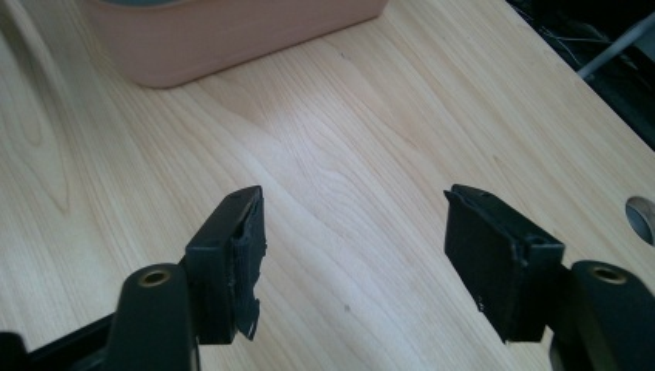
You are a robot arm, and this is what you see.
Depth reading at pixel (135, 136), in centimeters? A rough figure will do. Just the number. 22
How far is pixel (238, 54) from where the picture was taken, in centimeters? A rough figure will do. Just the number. 25
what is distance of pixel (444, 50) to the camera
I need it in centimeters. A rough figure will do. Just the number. 33
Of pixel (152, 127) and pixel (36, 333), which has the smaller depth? pixel (36, 333)
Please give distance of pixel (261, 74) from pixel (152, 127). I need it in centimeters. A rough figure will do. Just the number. 9
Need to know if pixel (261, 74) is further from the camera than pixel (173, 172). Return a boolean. True
